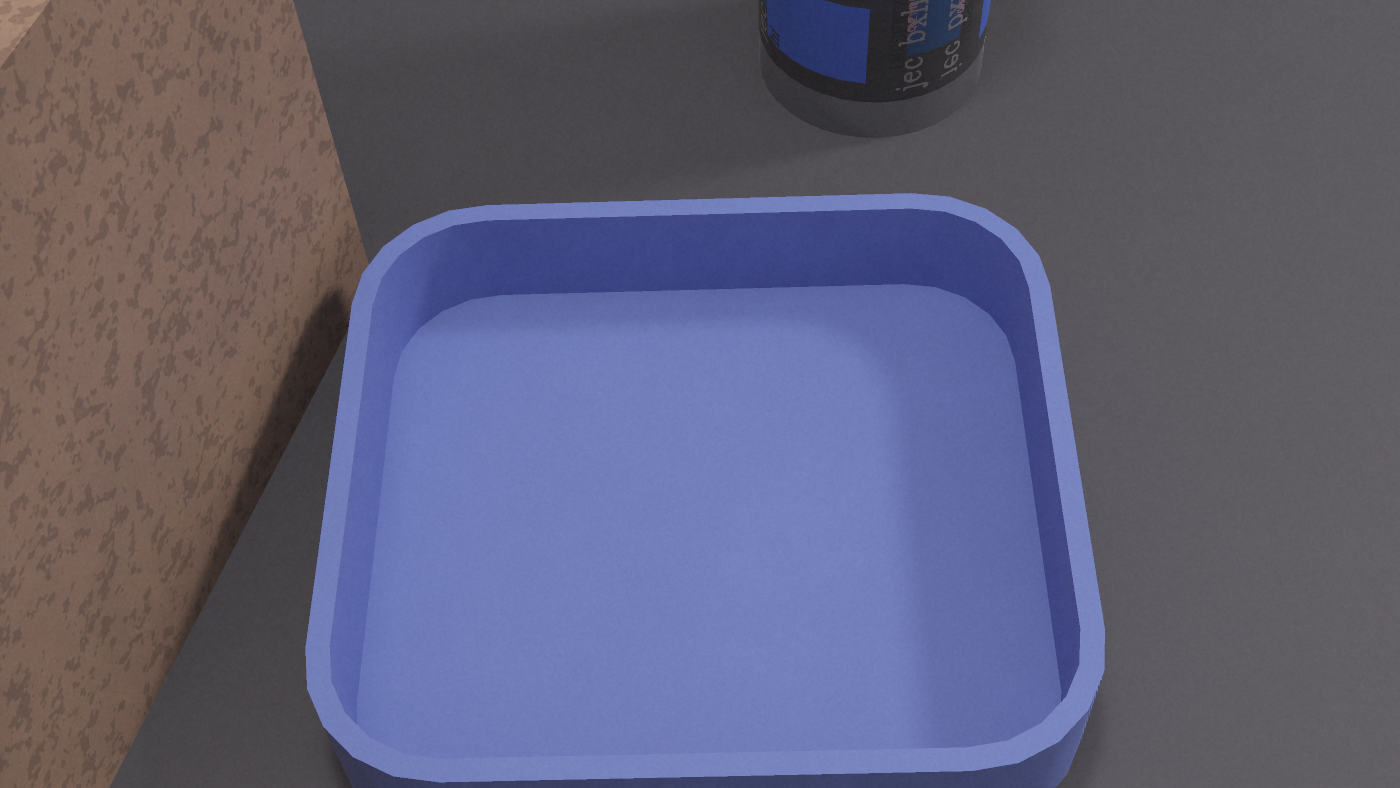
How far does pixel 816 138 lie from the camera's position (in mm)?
535

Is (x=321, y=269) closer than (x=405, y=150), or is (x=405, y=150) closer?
(x=321, y=269)

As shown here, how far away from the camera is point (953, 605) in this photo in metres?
0.44

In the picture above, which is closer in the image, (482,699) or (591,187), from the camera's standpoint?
(482,699)

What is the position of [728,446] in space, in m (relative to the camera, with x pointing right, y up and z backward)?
(0.008, -0.014, -0.467)

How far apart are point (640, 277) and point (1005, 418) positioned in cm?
10.8

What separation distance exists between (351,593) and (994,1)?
287 mm

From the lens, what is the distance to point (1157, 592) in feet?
1.45

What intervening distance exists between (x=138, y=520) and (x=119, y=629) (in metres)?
0.03

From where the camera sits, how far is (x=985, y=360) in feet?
1.58

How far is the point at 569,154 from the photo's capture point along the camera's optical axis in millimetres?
534

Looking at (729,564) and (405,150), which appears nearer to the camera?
(729,564)

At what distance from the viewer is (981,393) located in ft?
1.56

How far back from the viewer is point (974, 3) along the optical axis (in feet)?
1.66

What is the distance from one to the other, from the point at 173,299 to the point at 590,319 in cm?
12.9

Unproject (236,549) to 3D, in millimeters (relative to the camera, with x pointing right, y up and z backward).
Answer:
(-120, -40, -457)

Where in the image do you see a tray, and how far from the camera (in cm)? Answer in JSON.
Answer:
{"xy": [705, 503], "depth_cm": 45.7}

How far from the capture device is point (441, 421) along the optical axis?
474 millimetres
